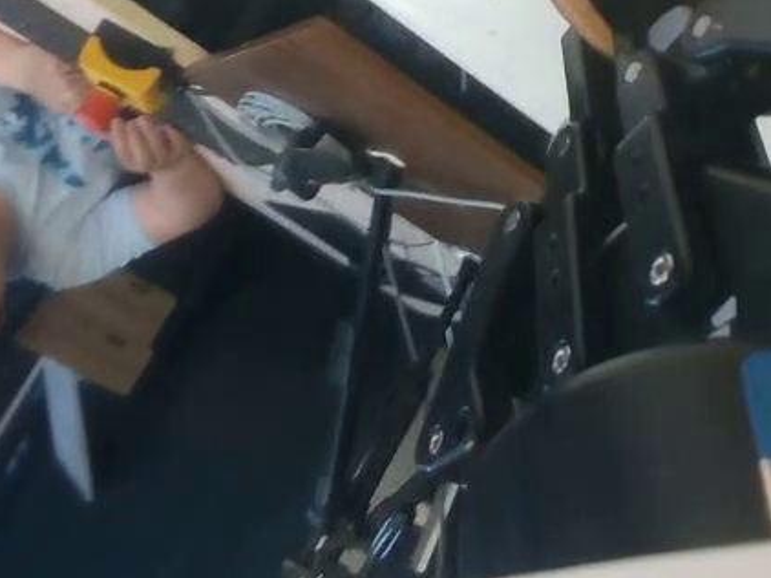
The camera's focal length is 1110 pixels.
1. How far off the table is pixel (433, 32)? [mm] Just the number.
0
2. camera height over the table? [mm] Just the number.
208
